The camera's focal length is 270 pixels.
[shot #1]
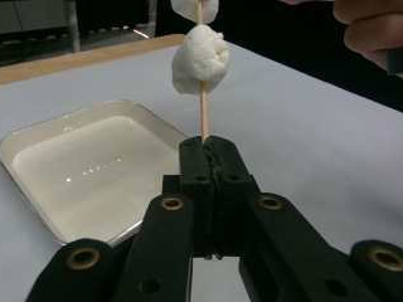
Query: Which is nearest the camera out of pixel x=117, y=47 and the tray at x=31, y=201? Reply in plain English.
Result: Out of pixel x=117, y=47 and the tray at x=31, y=201, closest to the camera is the tray at x=31, y=201.
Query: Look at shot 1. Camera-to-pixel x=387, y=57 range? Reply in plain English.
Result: Looking through the camera, pixel x=387, y=57 is about 15.7 cm away.
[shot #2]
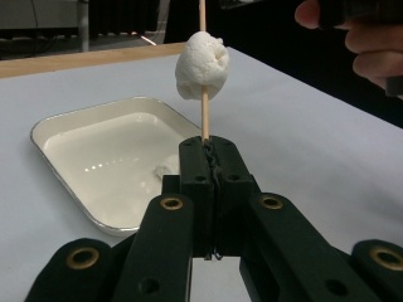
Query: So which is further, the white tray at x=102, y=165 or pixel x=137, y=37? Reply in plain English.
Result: Checking the white tray at x=102, y=165 against pixel x=137, y=37, the farther from the camera turns out to be pixel x=137, y=37.
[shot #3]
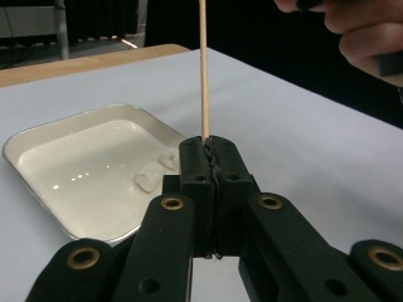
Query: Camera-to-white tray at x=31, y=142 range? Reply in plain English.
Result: The range from the camera to the white tray at x=31, y=142 is 24.6 cm.
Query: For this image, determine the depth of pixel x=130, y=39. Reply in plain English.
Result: Seen from the camera, pixel x=130, y=39 lies at a depth of 245.6 cm.
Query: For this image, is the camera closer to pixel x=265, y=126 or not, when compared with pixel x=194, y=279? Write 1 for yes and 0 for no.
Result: 0
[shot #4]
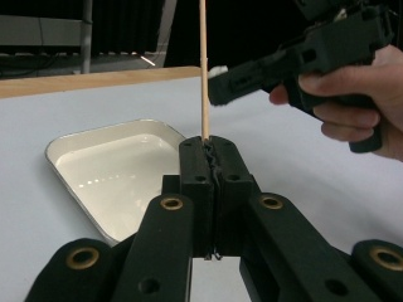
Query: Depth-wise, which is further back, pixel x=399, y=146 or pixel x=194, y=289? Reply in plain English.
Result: Comparing pixel x=194, y=289 and pixel x=399, y=146, the more distant object is pixel x=399, y=146.
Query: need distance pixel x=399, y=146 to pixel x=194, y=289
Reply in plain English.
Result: Straight-line distance, pixel x=399, y=146 to pixel x=194, y=289: 20.1 cm.
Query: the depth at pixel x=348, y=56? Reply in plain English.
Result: In this image, the depth of pixel x=348, y=56 is roughly 19.3 cm.
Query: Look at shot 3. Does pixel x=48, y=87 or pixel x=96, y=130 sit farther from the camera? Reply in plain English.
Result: Seen from the camera, of pixel x=48, y=87 and pixel x=96, y=130 the further one is pixel x=48, y=87.
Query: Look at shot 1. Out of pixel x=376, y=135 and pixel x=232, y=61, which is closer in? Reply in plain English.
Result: Between pixel x=376, y=135 and pixel x=232, y=61, the one that comes first in depth is pixel x=376, y=135.
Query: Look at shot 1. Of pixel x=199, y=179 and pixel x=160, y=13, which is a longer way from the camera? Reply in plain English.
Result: Measured from the camera, the farther of pixel x=199, y=179 and pixel x=160, y=13 is pixel x=160, y=13.
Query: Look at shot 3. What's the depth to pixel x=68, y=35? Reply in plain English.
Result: Pixel x=68, y=35 appears at a camera distance of 202.4 cm.
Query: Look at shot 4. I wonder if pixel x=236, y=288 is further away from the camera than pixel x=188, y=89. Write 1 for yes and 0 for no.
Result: 0
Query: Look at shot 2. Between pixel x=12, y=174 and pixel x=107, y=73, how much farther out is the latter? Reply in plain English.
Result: Relative to pixel x=12, y=174, pixel x=107, y=73 is further back by 17.7 cm.
